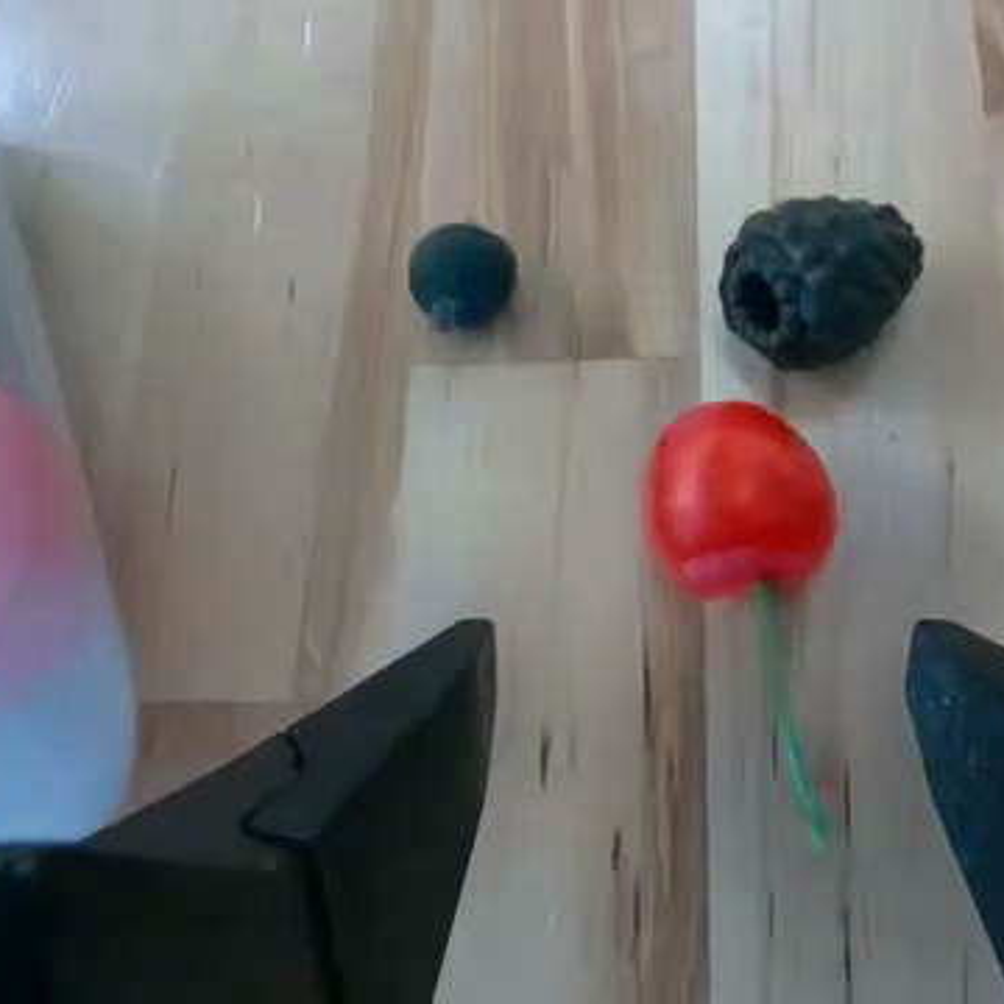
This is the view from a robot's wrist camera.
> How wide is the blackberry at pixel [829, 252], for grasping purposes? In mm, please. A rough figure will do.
25 millimeters
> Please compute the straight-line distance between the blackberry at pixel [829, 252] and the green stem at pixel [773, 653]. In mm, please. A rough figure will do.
52 millimeters
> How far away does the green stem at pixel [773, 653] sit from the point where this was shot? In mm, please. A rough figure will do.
121 millimeters
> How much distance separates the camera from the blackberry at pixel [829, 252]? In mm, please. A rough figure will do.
113 millimeters
